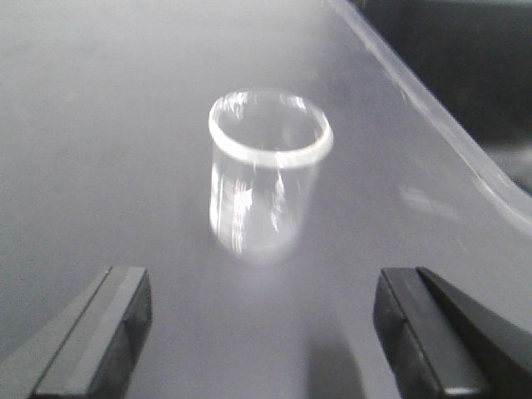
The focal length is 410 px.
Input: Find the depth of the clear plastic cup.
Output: 23.7 centimeters
